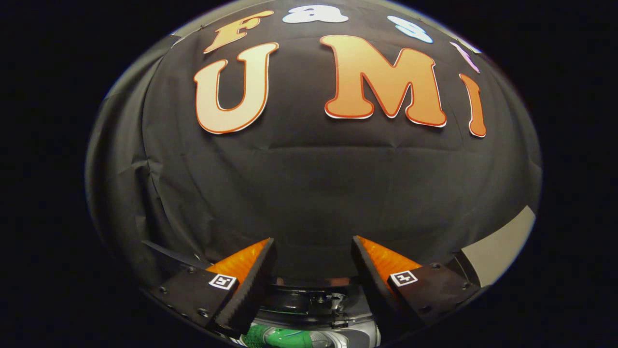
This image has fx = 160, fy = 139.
The black cloth wall at x=309, y=183 — depth? Use cm. Reply in plain English. -> Seen from the camera, the black cloth wall at x=309, y=183 lies at a depth of 40.7 cm.
The point at x=368, y=132 — depth? Use cm. Reply in plain English. -> The range from the camera to the point at x=368, y=132 is 34.0 cm.
Depth estimate for the point at x=203, y=144, please. Use cm. Reply in plain English. -> Looking through the camera, the point at x=203, y=144 is about 39.7 cm away.
Q: distance between the black cloth wall at x=309, y=183 and the point at x=368, y=132? Use cm. Reply in plain English. -> The black cloth wall at x=309, y=183 and the point at x=368, y=132 are 20.7 cm apart.
Please report the distance between the lens and the point at x=281, y=206. Use cm. Reply in plain English. -> From where the picture was taken, the point at x=281, y=206 is about 44.5 cm away.
what's the real distance the point at x=281, y=206 to the point at x=203, y=144
Use cm. Reply in plain English. -> A straight line from the point at x=281, y=206 to the point at x=203, y=144 would be 33.0 cm long.
For this photo, is the point at x=189, y=222 or the point at x=440, y=145 closer to the camera? Reply in plain English. -> Looking at the point at x=189, y=222 and the point at x=440, y=145, the camera sits closer to the point at x=440, y=145.
